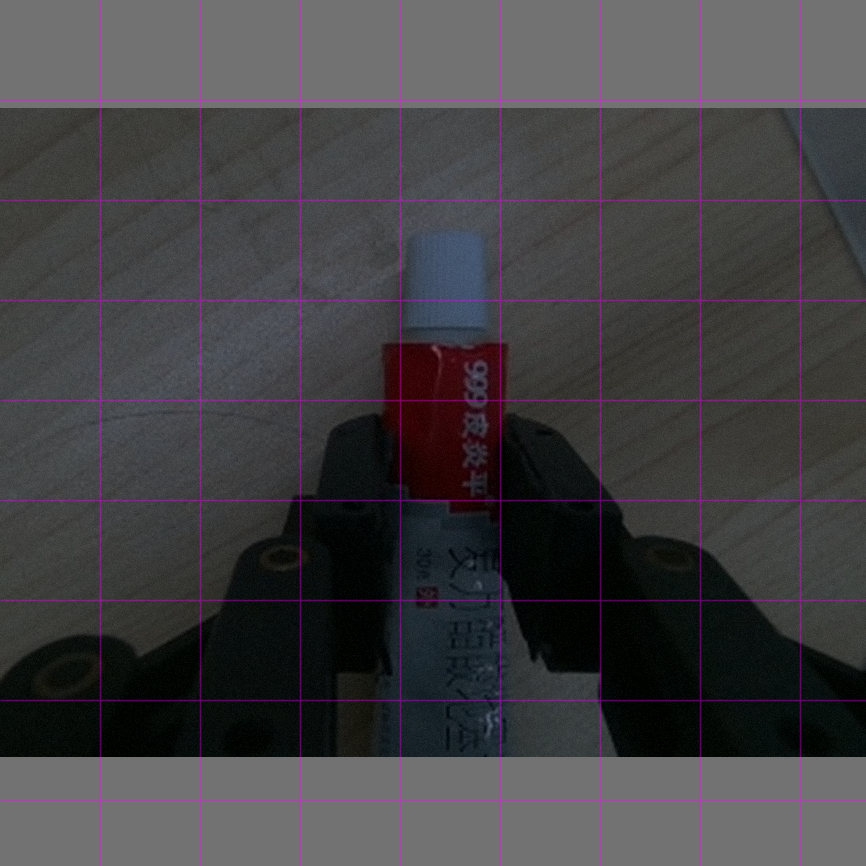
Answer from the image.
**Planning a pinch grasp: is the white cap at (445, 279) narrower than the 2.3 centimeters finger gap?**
yes

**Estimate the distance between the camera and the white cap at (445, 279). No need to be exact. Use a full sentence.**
Along the camera's viewing axis, the white cap at (445, 279) is 9 centimeters out.

